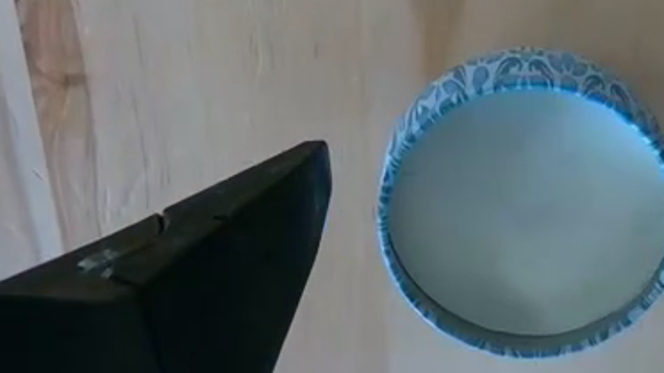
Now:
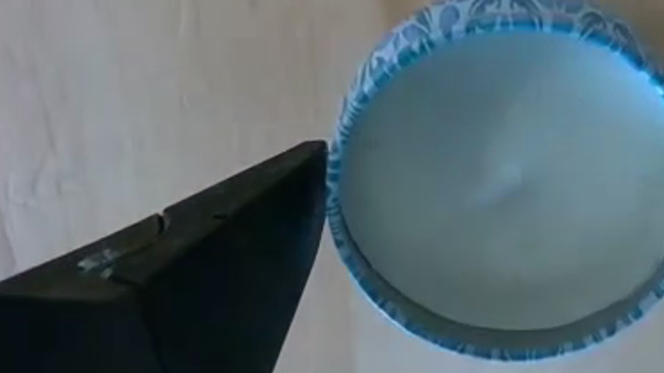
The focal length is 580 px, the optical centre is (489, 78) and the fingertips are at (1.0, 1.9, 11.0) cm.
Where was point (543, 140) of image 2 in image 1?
[552, 175]
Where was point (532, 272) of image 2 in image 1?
[541, 279]
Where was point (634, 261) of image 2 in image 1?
[625, 280]
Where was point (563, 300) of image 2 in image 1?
[566, 311]
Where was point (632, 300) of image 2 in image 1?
[623, 312]
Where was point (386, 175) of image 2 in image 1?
[425, 198]
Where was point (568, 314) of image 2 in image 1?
[571, 323]
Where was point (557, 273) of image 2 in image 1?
[561, 282]
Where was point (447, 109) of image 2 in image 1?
[475, 149]
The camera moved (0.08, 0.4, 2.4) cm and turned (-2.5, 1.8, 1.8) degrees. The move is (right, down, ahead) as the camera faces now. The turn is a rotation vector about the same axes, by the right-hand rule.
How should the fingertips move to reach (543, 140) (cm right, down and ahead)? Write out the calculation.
In image 1: (552, 175)
Lens distortion: small
Corrected for the turn = (552, 175) rotated by (2.5, -1.8, -1.8) degrees = (536, 147)
Parallax in x = 536 - 543 = -7 px, too small to triangulate
Depth by eye ≈ 9.5 cm
Right of the camera = (x - centre x) · depth / focal length = (543 - 489) · 9.5 / 580 = 0.9 cm
Down from the camera = (y - centre y) · depth / focal length = (140 - 78) · 9.5 / 580 = 1.0 cm
From the fingertips = (right, down, depth) - fingertips = (0.9, 1.0, 9.5) - (1.0, 1.9, 11.0) = (-0.1, -0.9, -1.5) cm
Is that point where the fingertips would close? maybe
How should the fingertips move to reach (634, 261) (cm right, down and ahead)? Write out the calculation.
In image 1: (625, 280)
Lens distortion: small
Corrected for the turn = (625, 280) rotated by (2.5, -1.8, -1.8) degrees = (610, 247)
Parallax in x = 610 - 634 = -24 px
Pixels from centre = 610 - 489 = 121 px
Depth = (focal length · move right - pixels from centre · move ahead) / parallax = (580 · 0.08 - 121 · 2.4) / (-24) = (46.4 - 290.4) / (-24) = -244 / (-24) = 10.2 cm
Right of the camera = (x - centre x) · depth / focal length = (634 - 489) · 10.2 / 580 = 2.5 cm
Down from the camera = (y - centre y) · depth / focal length = (261 - 78) · 10.2 / 580 = 3.2 cm
From the fingertips = (right, down, depth) - fingertips = (2.5, 3.2, 10.2) - (1.0, 1.9, 11.0) = (1.5, 1.3, -0.8) cm
Is that point where the fingertips would close? yes
